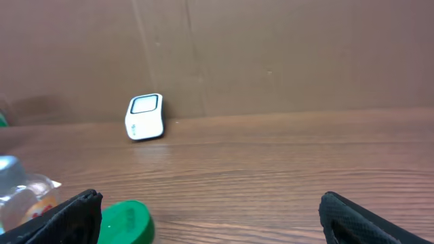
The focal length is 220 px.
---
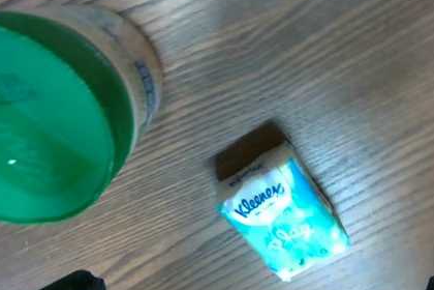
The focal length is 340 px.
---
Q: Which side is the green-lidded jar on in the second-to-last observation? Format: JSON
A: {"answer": "left"}
